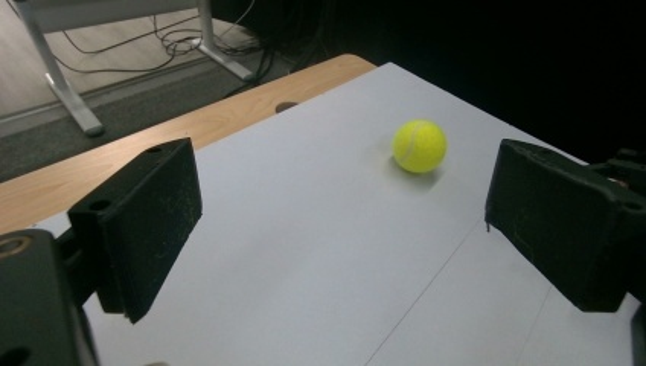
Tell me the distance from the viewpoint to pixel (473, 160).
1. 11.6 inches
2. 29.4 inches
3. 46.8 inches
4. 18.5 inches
4. 18.5 inches
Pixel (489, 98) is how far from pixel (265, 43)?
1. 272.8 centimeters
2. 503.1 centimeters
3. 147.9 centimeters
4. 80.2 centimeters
3. 147.9 centimeters
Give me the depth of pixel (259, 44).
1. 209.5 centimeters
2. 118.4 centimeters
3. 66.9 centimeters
1. 209.5 centimeters
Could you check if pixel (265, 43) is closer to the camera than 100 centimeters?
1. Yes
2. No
2. No
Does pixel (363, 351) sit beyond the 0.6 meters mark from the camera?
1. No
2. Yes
1. No
